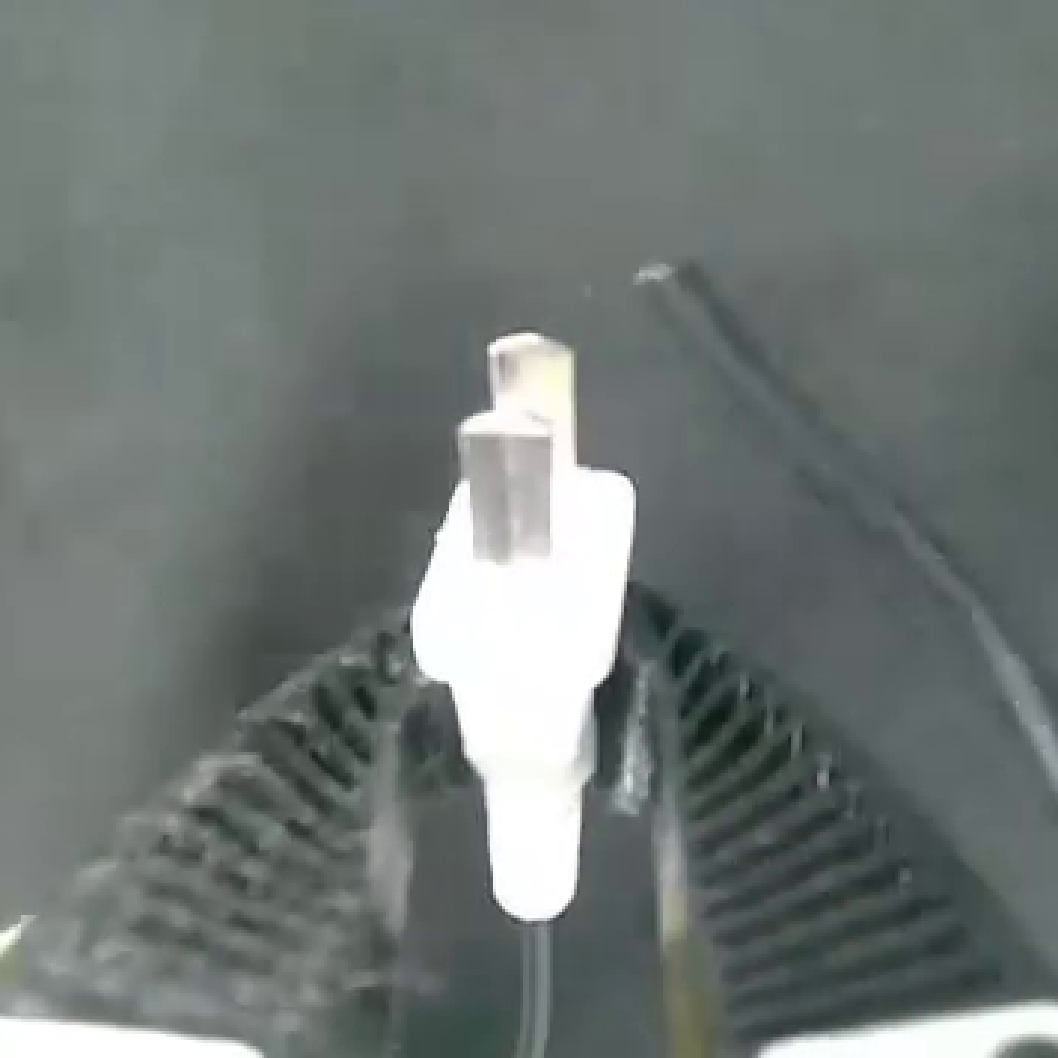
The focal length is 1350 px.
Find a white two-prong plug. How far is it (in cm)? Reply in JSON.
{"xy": [527, 557], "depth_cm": 10.9}
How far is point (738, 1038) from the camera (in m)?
0.08
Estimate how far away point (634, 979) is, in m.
0.24
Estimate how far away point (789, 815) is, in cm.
9.7
